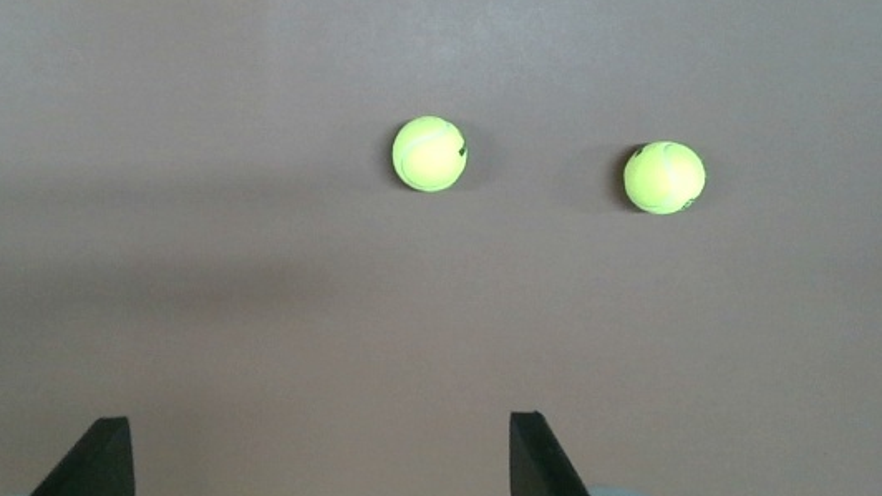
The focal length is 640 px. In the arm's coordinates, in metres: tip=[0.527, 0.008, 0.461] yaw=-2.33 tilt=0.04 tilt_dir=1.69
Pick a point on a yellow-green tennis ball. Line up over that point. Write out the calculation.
Yellow-green tennis ball: at (428, 146)
Spot straight below the gripper: (358, 185)
Offset right in the image ≈ 0.062 m
Offset up in the image ≈ 0.041 m
Image right, in the arm's axes = (cos(yaw), sin(yaw)) = (cos(-2.33), sin(-2.33)) = (-0.688, -0.725)
Image up, in the arm's axes = (-sin(yaw), cos(yaw)) = (0.725, -0.688)
Move = offset right * image right + offset up * image up = 0.062 * (-0.688, -0.725) + 0.041 * (0.725, -0.688) = (-0.013, -0.073) m
Target = tip + move = (0.527, 0.008) + (-0.013, -0.073) = (0.514, -0.065) m
Distance to move = sqrt((-0.013)^2 + (-0.073)^2) = 0.074 m
Lined up before moving (within 0.02 m)? 0.074 >= 0.02, so no
